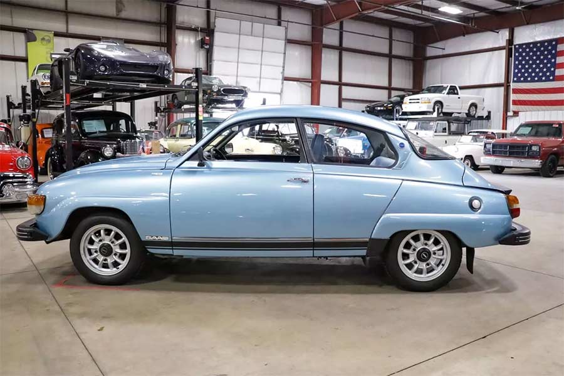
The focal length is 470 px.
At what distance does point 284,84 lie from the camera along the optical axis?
24.1 metres

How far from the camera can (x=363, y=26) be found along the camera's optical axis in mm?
26797

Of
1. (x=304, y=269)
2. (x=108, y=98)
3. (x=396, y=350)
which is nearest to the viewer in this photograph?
(x=396, y=350)

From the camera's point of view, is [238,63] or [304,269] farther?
[238,63]

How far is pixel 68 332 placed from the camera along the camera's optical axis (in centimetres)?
341

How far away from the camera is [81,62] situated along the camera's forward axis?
7.25 m

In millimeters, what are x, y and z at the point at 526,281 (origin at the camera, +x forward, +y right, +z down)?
(4688, 2416, 919)

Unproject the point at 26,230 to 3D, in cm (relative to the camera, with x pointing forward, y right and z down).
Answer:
(431, -232, 39)

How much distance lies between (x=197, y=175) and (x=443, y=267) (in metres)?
2.32

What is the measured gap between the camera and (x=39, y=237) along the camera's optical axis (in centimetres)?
429

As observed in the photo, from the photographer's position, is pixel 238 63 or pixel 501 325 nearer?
pixel 501 325

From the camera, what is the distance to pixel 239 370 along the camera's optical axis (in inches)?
114

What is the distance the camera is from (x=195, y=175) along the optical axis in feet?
13.5

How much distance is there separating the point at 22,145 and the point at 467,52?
24639 mm

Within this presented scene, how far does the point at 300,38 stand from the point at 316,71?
1.83m

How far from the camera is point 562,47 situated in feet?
74.4

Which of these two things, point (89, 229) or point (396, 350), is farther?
point (89, 229)

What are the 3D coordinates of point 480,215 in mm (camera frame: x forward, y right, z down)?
(4070, 1700, 239)

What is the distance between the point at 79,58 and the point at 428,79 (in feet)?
84.9

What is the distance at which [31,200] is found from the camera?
4297 millimetres

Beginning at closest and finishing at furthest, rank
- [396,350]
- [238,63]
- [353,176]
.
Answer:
1. [396,350]
2. [353,176]
3. [238,63]

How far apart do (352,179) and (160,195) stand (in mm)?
1655

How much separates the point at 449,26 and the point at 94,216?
27750mm
